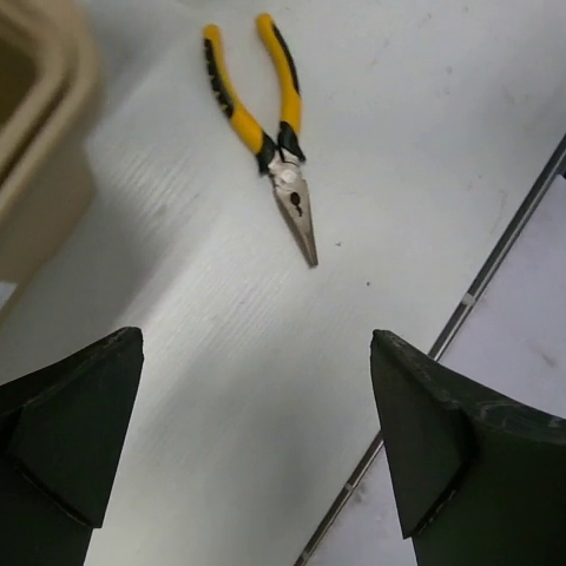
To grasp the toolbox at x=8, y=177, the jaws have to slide left.
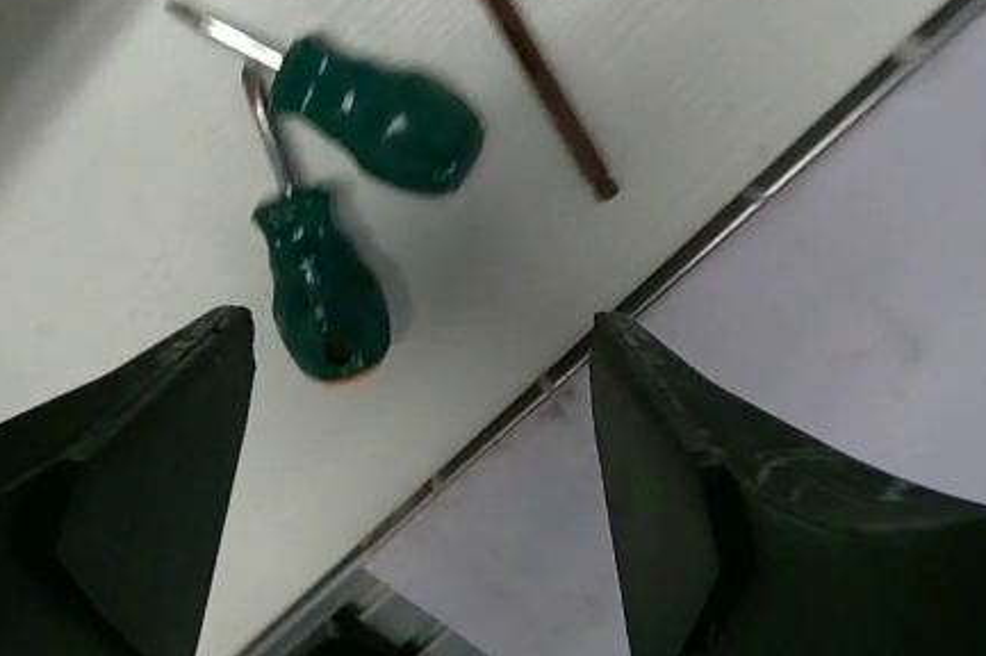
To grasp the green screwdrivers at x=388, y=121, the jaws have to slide left.
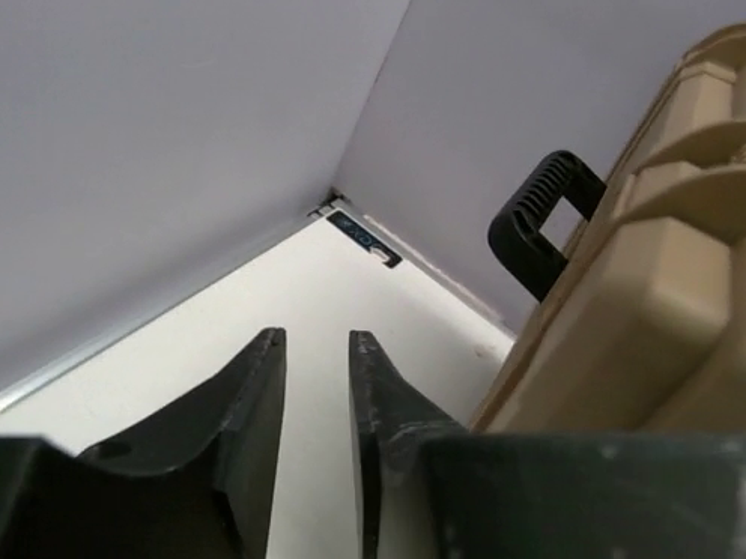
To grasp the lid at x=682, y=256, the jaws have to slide right.
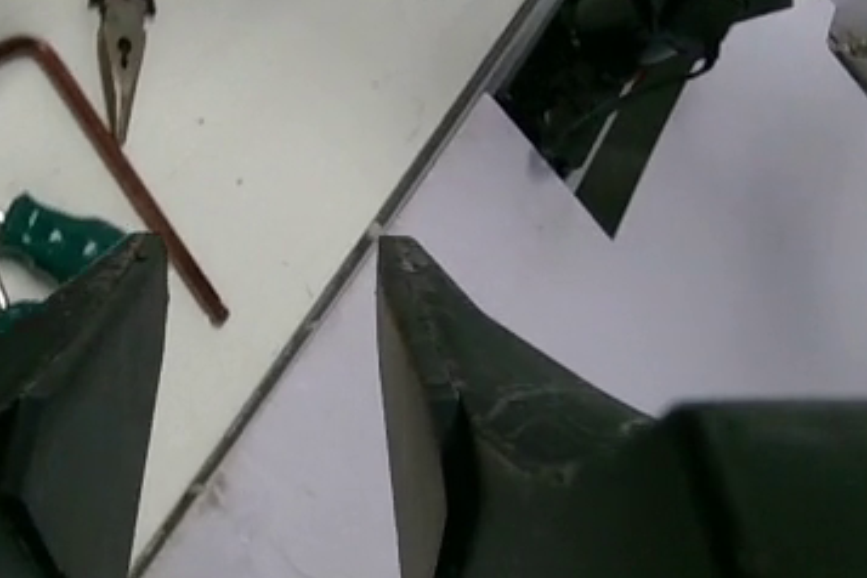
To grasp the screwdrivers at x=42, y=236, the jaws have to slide left.
